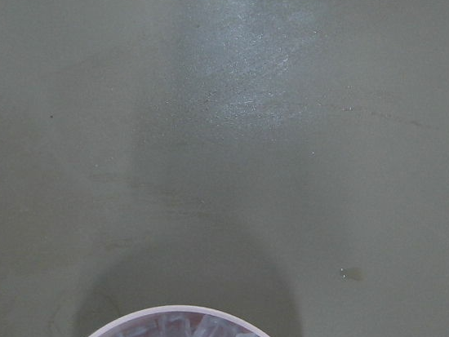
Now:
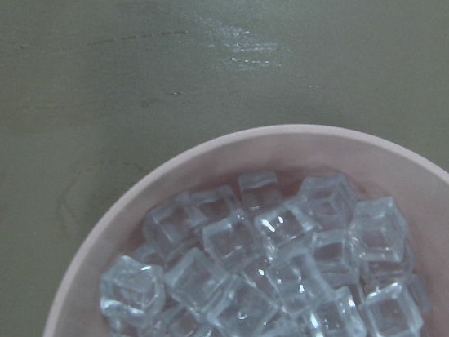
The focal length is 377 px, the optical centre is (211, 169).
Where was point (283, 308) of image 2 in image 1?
out of view
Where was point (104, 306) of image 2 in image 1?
out of view
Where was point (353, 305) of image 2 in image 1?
out of view
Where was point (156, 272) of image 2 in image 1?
out of view
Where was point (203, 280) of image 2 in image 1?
out of view
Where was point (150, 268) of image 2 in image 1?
out of view
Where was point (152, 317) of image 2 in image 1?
out of view
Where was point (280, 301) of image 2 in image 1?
out of view
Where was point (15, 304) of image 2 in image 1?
out of view
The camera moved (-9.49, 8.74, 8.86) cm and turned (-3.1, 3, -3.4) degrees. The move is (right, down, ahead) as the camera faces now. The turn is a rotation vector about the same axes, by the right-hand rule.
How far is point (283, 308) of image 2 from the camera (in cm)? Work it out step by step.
In image 1: out of view, so can't triangulate
Estimated depth ≈ 19.5 cm
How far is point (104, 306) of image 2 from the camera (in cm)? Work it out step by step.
In image 1: out of view, so can't triangulate
Estimated depth ≈ 20.0 cm
